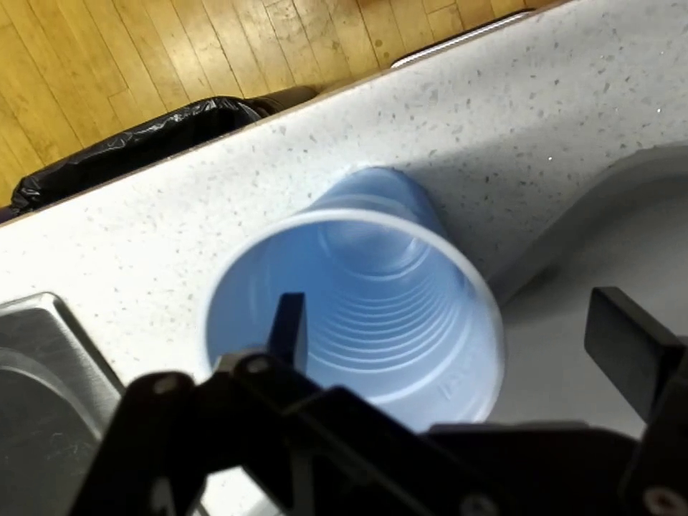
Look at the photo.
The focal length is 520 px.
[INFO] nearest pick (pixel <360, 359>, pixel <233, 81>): pixel <360, 359>
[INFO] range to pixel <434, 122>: 239 millimeters
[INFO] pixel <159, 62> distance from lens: 1126 millimeters
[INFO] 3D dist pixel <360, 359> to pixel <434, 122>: 112 millimeters
